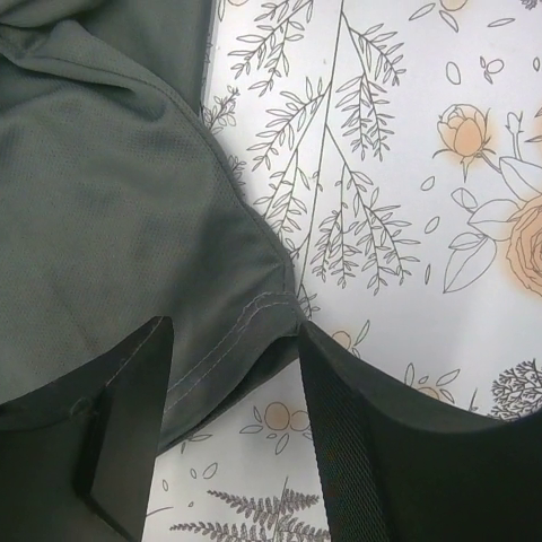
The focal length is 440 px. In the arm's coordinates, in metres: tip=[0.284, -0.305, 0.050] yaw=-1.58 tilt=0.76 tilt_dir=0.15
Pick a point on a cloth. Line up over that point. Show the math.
Cloth: at (66, 209)
Going straight down, the gripper lands at: (243, 311)
Offset right in the image ≈ -0.074 m
Offset up in the image ≈ 0.040 m
Image right, in the arm's axes = (cos(yaw), sin(yaw)) = (cos(-1.58), sin(-1.58)) = (-0.009, -1.000)
Image up, in the arm's axes = (-sin(yaw), cos(yaw)) = (1.000, -0.009)
Move = offset right × image right + offset up × image up = -0.074 × (-0.009, -1.000) + 0.040 × (1.000, -0.009) = (0.041, 0.074) m
Goal = tip + move = (0.284, -0.305) + (0.041, 0.074) = (0.325, -0.231) m
Length of the move = √(0.041² + 0.074²) = 0.085 m
Lined up before moving (within 0.02 m)? 0.085 ≥ 0.02, so no
